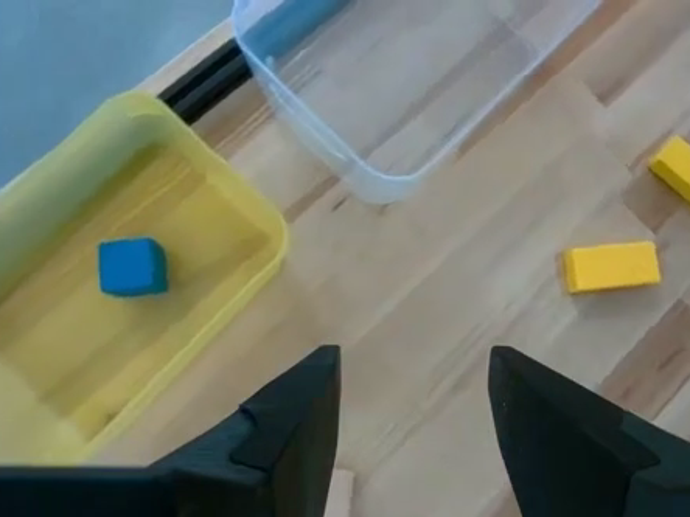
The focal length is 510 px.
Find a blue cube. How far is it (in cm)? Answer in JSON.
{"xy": [131, 256], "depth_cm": 29.0}
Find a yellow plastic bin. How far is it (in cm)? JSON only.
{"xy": [41, 357], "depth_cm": 30.8}
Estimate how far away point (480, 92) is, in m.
0.359
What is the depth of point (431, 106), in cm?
35.4
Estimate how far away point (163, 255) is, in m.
0.318
